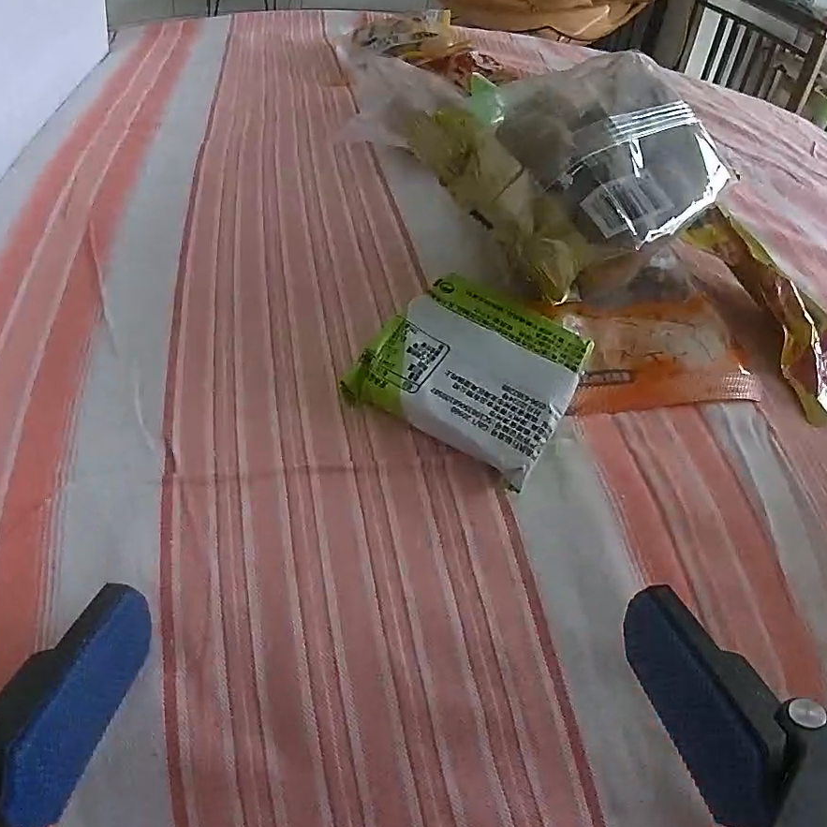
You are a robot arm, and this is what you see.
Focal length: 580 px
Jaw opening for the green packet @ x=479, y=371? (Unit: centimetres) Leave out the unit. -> 5.2
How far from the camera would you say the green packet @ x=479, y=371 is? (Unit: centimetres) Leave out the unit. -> 14.8
